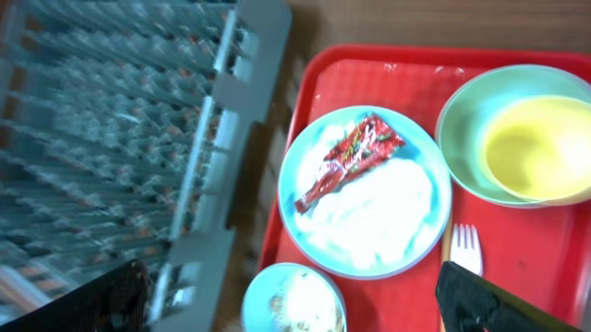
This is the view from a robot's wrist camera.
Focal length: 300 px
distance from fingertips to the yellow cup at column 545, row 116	22.7 cm.
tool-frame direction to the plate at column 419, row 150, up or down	Down.
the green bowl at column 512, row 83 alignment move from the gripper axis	19.4 cm right; 2.8 cm up.
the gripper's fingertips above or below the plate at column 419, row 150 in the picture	Below.
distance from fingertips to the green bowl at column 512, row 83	28.0 cm.
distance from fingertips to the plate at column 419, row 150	24.7 cm.
